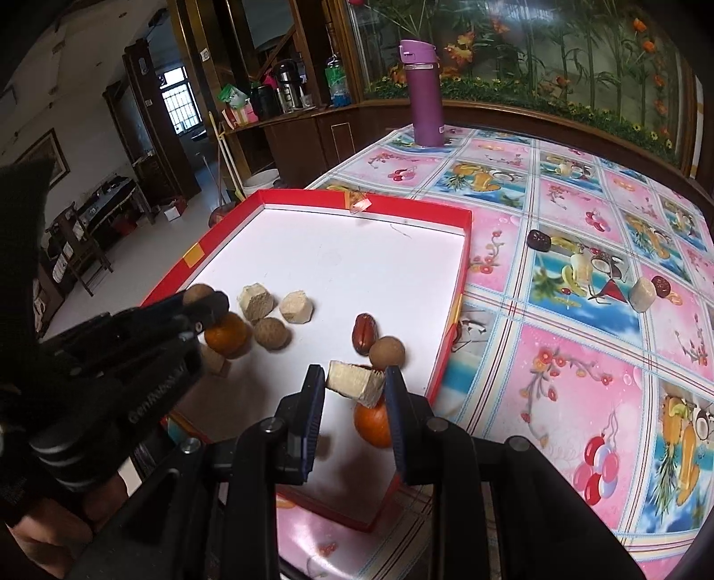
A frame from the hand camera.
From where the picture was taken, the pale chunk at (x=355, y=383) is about 11.1 centimetres away.
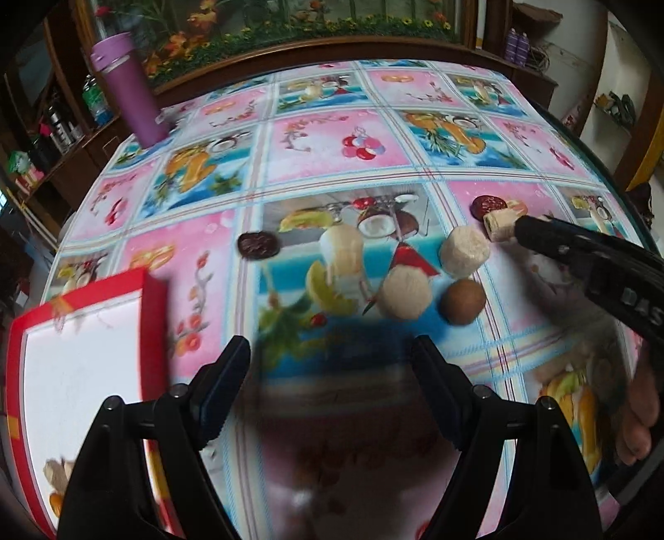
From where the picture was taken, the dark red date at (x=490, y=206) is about 14.6 centimetres away.
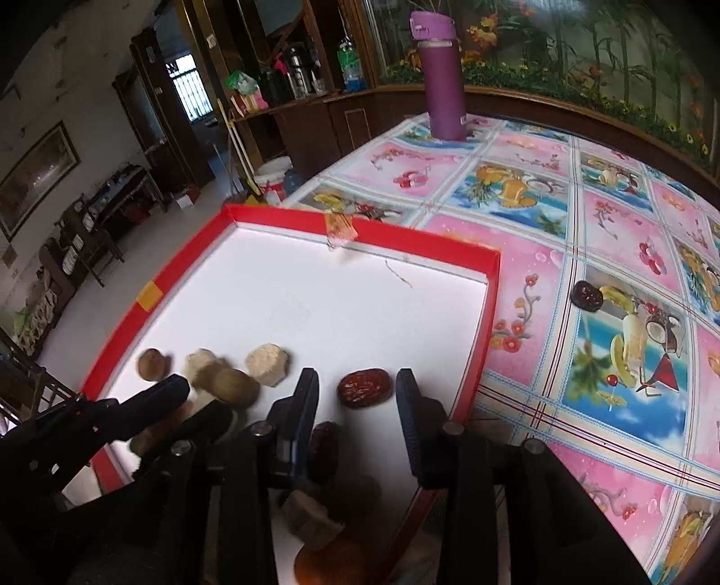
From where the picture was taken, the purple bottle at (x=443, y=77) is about 28.7 centimetres away.
